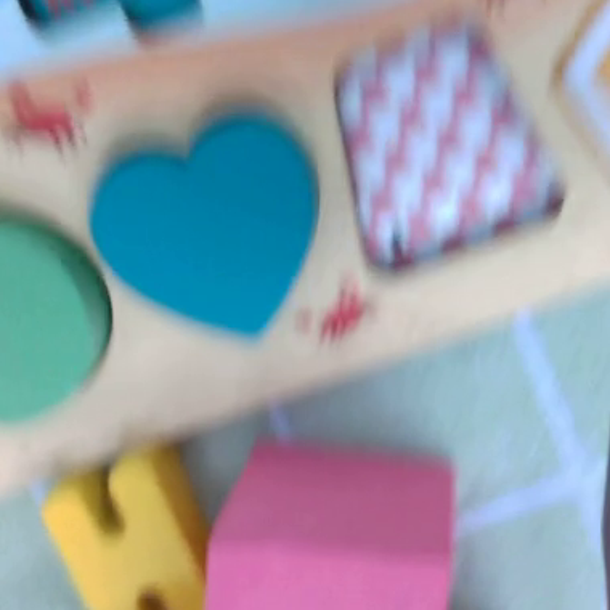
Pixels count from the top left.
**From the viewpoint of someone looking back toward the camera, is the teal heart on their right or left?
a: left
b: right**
b

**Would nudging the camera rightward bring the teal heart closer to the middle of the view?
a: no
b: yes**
a

